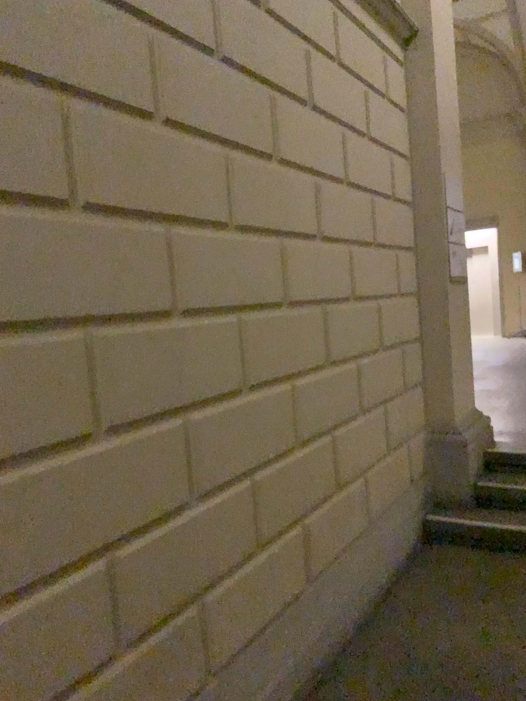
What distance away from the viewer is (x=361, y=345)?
2.90 m

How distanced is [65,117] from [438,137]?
300 cm

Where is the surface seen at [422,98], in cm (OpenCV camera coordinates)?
(102, -155, 373)

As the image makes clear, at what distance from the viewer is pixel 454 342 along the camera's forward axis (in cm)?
385

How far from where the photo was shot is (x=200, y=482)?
1781mm

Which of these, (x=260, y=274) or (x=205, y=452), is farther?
(x=260, y=274)

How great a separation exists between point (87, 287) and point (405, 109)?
2.85 metres

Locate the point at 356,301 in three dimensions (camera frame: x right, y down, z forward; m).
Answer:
(0.46, -0.20, 2.86)

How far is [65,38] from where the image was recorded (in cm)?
138

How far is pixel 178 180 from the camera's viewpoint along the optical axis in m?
1.73

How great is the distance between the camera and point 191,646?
5.58 ft

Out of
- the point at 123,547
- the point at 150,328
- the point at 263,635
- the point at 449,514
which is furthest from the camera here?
the point at 449,514

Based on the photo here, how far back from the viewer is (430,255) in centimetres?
365

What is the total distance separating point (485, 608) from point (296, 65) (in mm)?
2559

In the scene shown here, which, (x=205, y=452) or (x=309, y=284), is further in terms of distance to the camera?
(x=309, y=284)

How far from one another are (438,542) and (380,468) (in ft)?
2.68

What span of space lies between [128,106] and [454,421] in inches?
121

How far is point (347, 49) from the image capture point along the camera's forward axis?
9.43 feet

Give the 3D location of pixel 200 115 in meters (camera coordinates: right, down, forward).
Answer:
(-0.19, -0.71, 1.84)

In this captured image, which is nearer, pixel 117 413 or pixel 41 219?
pixel 41 219

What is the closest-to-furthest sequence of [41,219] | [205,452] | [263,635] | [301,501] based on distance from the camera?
[41,219] → [205,452] → [263,635] → [301,501]

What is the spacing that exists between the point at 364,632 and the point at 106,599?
159cm

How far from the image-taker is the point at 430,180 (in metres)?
3.68
